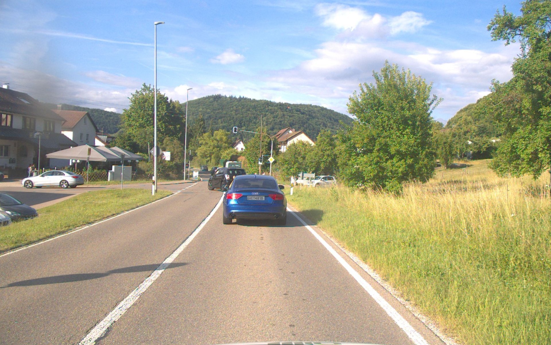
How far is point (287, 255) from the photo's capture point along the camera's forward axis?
27.5 feet

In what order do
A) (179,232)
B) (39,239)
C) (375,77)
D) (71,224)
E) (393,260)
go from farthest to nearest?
(375,77) > (71,224) > (179,232) > (39,239) > (393,260)

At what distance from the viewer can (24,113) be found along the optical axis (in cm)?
5410

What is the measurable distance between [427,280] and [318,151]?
4865cm

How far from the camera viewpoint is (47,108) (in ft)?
208

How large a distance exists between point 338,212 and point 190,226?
15.2 ft

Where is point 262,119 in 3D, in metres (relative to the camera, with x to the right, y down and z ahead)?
(-2.96, -8.09, 77.89)

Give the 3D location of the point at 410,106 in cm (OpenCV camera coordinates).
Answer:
(649, -300, 2302)

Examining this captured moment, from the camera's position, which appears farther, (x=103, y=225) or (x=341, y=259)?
(x=103, y=225)

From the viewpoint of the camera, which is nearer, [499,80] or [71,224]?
[71,224]

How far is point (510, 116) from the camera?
20.3m

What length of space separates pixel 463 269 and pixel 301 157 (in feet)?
182

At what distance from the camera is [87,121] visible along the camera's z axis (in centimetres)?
7641

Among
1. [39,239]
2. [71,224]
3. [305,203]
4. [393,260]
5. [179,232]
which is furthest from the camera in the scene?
[305,203]

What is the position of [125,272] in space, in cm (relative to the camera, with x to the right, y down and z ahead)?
(-225, 143, 675)

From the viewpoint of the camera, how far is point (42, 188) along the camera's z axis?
38487 millimetres

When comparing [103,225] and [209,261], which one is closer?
[209,261]

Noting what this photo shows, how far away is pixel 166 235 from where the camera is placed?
10.8 metres

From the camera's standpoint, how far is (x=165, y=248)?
29.2ft

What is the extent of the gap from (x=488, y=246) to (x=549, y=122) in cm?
1174

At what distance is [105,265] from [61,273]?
2.37ft

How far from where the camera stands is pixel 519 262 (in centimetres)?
696

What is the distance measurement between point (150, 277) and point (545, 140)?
17980mm
